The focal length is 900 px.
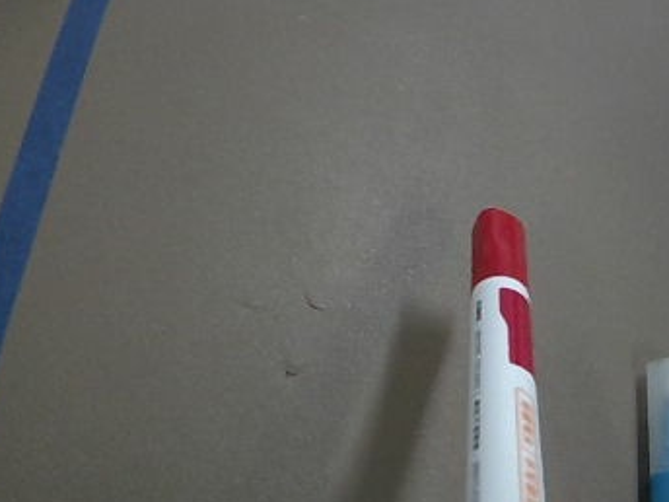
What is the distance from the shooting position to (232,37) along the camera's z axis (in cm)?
29.3

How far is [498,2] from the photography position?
0.34 meters

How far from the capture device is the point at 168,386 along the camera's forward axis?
0.23 m

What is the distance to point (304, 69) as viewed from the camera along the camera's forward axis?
296 mm

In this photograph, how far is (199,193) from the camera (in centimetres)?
26.1

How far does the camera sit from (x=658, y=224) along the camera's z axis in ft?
1.01

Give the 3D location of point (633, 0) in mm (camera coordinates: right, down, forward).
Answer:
(127, -107, 370)

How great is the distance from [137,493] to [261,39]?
0.15 metres

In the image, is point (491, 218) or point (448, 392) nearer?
point (491, 218)

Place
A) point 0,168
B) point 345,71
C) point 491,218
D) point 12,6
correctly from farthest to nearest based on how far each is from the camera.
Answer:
point 345,71, point 12,6, point 0,168, point 491,218

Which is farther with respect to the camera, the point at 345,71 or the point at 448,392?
the point at 345,71

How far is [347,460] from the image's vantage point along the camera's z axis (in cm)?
23.5

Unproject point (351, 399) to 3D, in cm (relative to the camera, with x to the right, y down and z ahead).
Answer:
(0.5, 3.9, 24.3)

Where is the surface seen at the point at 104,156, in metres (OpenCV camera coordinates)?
(-0.063, -0.026, 0.258)

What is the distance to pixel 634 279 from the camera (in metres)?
0.29

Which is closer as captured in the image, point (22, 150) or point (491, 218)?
point (491, 218)

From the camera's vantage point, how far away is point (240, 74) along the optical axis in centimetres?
28.6

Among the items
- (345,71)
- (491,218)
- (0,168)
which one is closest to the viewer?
(491,218)

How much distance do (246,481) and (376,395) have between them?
0.137ft

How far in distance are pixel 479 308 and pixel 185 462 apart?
8.1 centimetres

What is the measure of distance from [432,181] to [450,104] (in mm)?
35

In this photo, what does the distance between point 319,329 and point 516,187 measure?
0.298ft

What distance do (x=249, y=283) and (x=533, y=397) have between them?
0.332 feet
